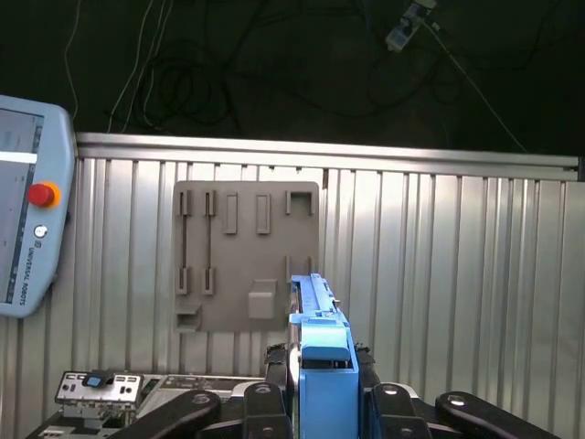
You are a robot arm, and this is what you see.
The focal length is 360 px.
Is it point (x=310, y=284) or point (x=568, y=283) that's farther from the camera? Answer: Point (x=568, y=283)
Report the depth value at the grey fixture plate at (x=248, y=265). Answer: About 52.1 centimetres
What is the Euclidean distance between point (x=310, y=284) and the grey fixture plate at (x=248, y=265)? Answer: About 30.3 centimetres
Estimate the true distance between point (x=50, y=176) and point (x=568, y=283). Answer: About 76.3 centimetres
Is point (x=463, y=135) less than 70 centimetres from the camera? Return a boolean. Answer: False
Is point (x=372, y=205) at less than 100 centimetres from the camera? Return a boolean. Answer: True
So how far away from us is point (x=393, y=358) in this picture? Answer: About 53.5 centimetres
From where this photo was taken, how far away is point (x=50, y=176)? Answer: About 48.5 centimetres
